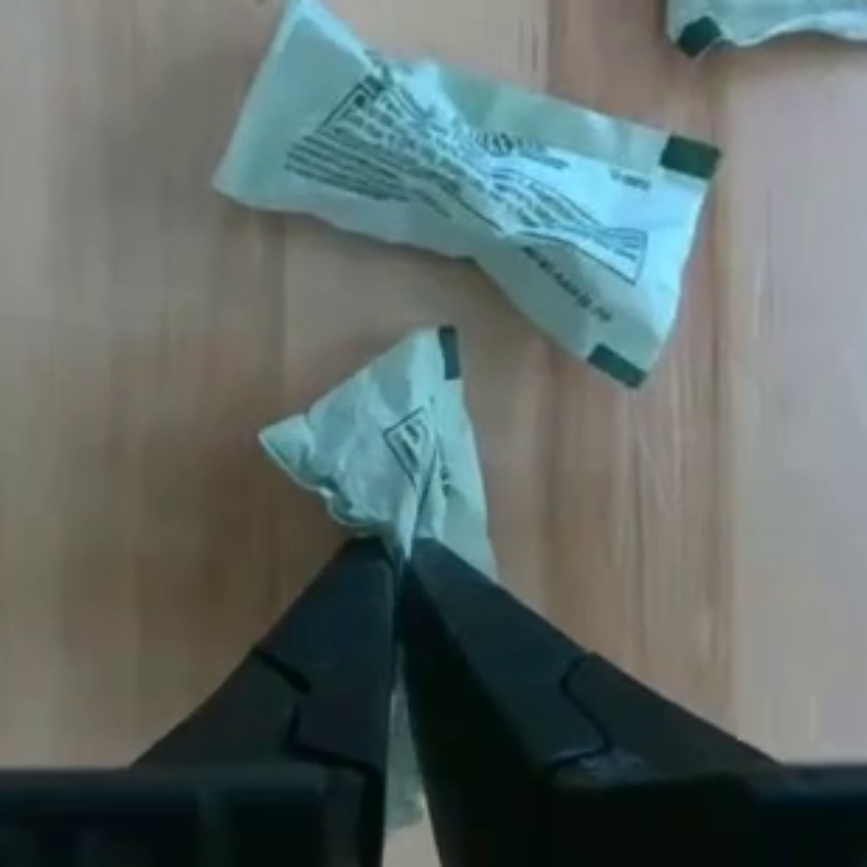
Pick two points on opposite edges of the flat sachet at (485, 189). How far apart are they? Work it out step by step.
Physical size: about 5.3 cm
Endpoints: (250, 93), (682, 271)
Size in pixels = sqrt((682 - 250)^2 + (271 - 93)^2) = 467 px
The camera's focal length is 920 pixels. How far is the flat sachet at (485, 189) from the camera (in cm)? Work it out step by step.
Distance = focal length * physical size / size in pixels = 920 * 5.3 / 467 = 10.4 cm
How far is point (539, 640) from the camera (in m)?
0.077
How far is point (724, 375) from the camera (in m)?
0.116
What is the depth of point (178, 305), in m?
0.108
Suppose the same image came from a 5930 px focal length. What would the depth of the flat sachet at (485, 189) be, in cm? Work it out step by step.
Distance = focal length * physical size / size in pixels = 5930 * 5.3 / 467 = 67.3 cm
